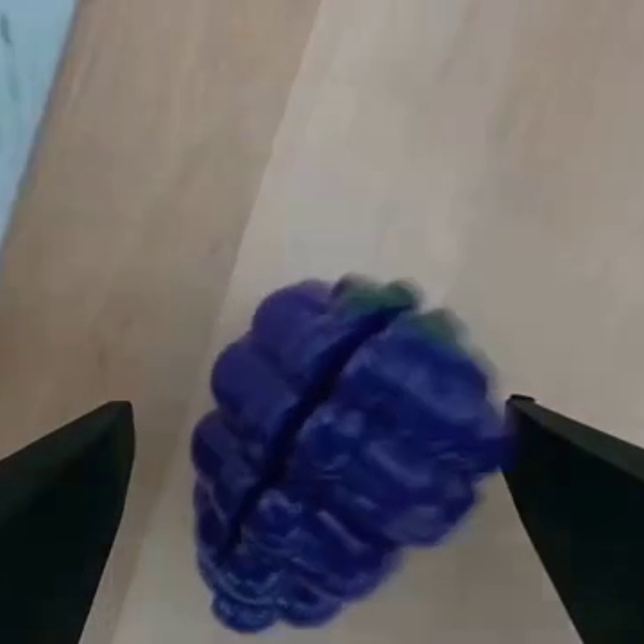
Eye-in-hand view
To grasp the elongated dark purple produce, the gripper must open about 5.8cm.
